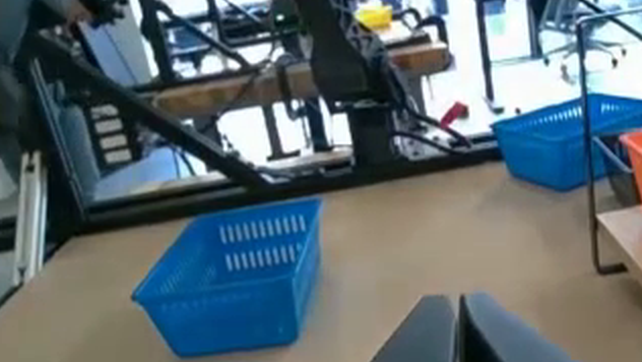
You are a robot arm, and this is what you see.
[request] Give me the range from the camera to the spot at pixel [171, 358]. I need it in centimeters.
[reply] 48.8 centimeters
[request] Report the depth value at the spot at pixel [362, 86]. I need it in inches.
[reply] 27.8 inches
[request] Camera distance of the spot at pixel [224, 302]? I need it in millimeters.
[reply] 458 millimeters
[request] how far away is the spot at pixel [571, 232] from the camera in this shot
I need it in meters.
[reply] 0.545 meters
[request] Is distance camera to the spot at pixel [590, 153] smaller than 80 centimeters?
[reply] yes
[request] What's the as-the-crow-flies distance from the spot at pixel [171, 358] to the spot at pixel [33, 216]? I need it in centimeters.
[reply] 33.7 centimeters
